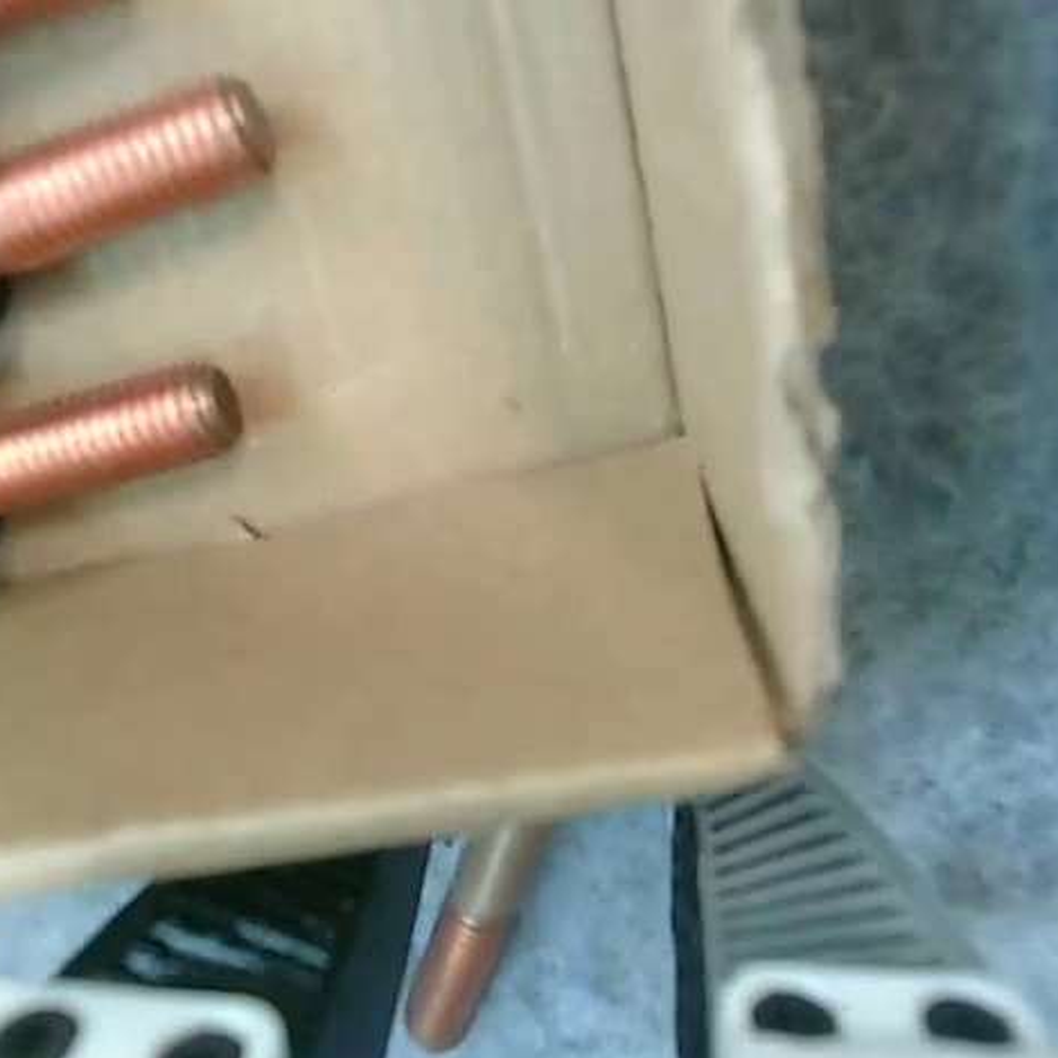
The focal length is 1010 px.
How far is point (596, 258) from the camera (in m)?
0.12
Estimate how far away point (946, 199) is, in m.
0.11
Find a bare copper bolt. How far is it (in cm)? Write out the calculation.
Position in the image: (459, 948)
Edges: (439, 915), (506, 944)
Size in pixels = √((506 − 439)² + (944 − 915)²) = 73 px
Actual size ≈ 1.0 cm
Distance = focal length × actual size ÷ size in pixels = 1010 × 1.0 ÷ 73 = 13.8 cm
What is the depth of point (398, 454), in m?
0.13
